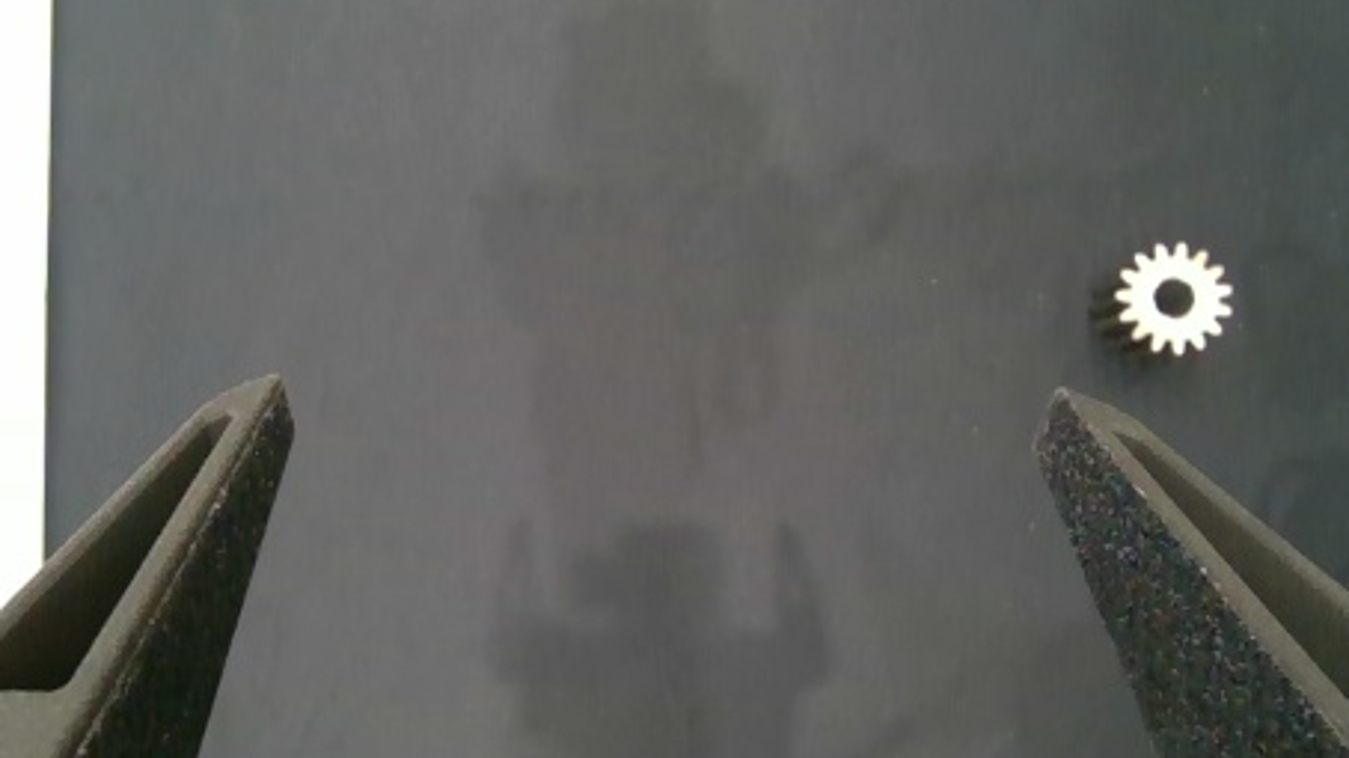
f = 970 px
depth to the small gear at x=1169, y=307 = 37.2 cm
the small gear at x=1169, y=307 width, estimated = 3.9 cm
